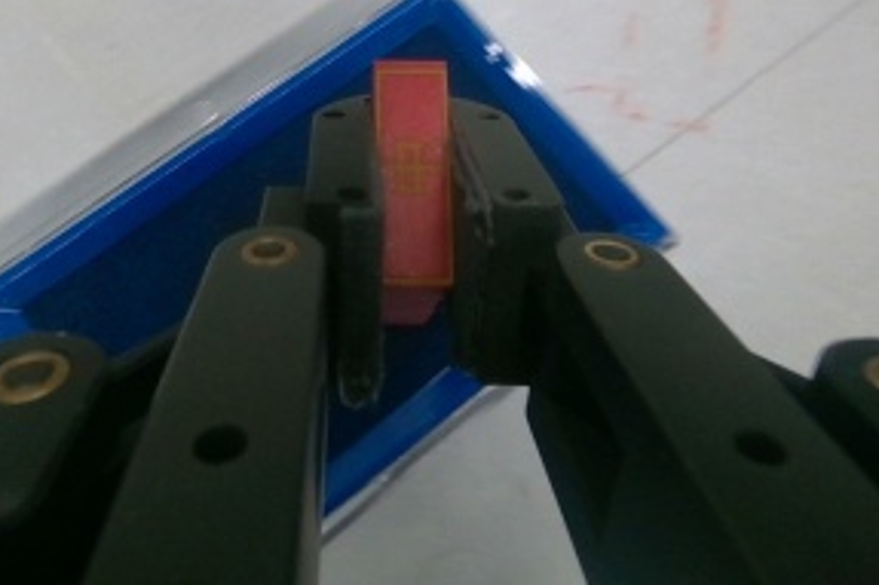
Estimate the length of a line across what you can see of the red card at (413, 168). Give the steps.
Physical size: about 4.3 cm
Edge pixels: (413, 59), (413, 323)
Apparent size = 323 - 59 = 264 px
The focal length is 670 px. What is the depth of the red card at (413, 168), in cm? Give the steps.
Depth = focal length * physical size / apparent size = 670 * 4.3 / 264 = 10.9 cm
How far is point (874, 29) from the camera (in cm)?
17.9
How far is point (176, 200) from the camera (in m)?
0.151
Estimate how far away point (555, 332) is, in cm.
8.1
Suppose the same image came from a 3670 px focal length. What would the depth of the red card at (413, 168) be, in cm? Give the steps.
Depth = focal length * physical size / apparent size = 3670 * 4.3 / 264 = 59.8 cm
